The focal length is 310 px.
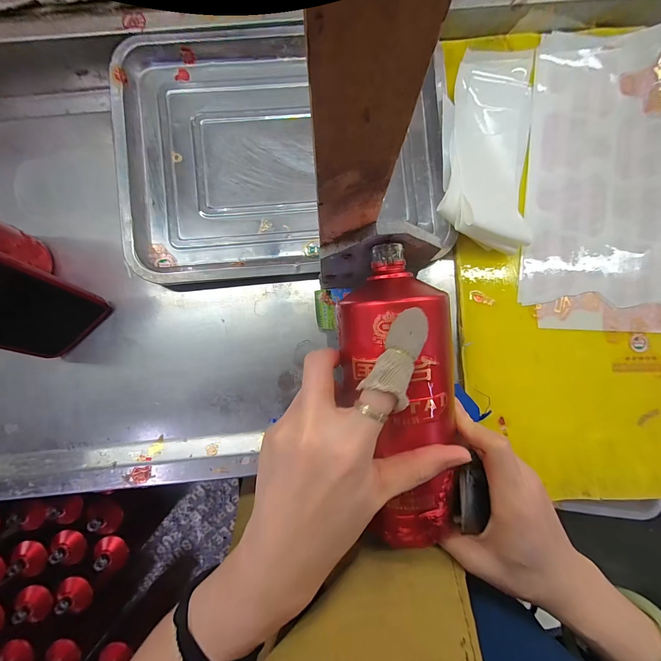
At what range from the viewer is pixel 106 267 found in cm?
34.2

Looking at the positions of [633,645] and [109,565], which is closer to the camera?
[633,645]

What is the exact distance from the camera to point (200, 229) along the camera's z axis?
338 millimetres

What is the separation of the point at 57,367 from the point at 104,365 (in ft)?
0.145

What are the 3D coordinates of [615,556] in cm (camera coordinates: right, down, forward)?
(97.4, 77.1, 105.9)

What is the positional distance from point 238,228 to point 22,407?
0.963 ft

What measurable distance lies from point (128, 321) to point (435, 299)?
31.4cm

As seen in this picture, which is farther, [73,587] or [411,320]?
[73,587]

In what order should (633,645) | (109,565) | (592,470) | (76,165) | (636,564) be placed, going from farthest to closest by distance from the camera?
(636,564) → (109,565) → (76,165) → (592,470) → (633,645)

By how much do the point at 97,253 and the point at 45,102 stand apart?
225 mm

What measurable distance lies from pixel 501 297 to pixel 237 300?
0.287 m

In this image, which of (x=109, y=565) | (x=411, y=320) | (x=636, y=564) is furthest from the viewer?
(x=636, y=564)

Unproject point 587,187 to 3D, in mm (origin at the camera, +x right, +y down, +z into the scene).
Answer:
(284, -158, 343)

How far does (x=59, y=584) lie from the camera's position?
2.373 feet

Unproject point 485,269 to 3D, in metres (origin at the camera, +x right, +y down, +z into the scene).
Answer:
(0.171, -0.068, 0.342)

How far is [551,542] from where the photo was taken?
0.215m

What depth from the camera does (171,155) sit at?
13.34 inches

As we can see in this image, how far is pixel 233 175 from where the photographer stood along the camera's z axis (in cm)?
34.3

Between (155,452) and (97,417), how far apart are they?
7.3 cm

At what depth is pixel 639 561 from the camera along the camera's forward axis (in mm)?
1044

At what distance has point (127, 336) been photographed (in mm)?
333

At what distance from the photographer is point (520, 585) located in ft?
0.712

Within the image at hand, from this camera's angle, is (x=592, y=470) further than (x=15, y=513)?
No
